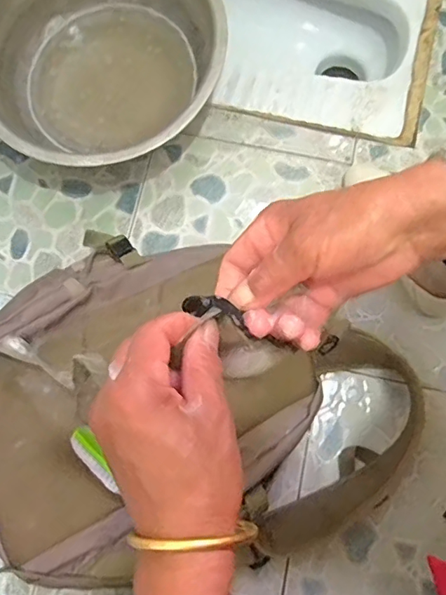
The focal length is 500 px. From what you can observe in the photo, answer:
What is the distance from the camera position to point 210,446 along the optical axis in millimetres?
232

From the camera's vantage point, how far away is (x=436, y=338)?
0.690m

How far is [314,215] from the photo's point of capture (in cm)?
26.3

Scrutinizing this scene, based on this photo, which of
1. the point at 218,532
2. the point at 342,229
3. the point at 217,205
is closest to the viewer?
the point at 218,532

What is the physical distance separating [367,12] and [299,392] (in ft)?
2.213

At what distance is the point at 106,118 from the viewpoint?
2.391ft

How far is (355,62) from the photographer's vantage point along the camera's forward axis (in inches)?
36.56

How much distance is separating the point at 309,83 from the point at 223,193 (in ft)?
0.787

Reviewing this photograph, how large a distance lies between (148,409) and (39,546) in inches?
19.55

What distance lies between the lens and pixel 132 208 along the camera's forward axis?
734 mm

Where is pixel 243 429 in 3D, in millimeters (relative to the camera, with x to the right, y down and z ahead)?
(26, 163, 627)

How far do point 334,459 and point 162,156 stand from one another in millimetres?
492

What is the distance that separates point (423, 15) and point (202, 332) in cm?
80.2

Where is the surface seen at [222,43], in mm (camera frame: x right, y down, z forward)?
(-1, -333, 644)

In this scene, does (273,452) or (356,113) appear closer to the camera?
(273,452)

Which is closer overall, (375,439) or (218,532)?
(218,532)

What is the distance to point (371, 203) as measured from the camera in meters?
0.255

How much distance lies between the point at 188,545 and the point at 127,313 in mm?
476

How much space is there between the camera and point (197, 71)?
751 millimetres

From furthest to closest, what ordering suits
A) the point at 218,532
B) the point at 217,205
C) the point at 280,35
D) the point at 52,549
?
the point at 280,35, the point at 217,205, the point at 52,549, the point at 218,532

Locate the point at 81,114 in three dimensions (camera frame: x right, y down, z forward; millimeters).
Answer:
(-212, -275, 738)

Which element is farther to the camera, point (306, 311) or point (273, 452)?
point (273, 452)

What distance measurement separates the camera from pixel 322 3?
0.882 metres
